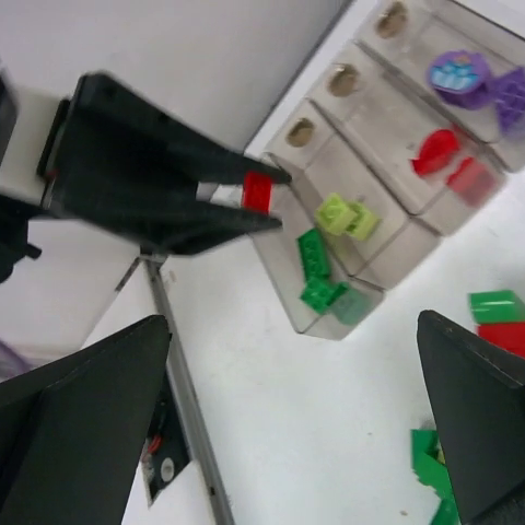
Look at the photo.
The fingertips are 25.8 cm off the table.
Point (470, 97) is 2.3 cm above the table.
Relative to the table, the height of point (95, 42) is 22.9 cm.
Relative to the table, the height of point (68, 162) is 30.4 cm.
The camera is 36.4 cm above the table.
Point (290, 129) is 5.2 cm above the table.
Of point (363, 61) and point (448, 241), point (363, 61) is higher.
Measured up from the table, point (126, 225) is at 26.4 cm.
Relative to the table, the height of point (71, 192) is 29.9 cm.
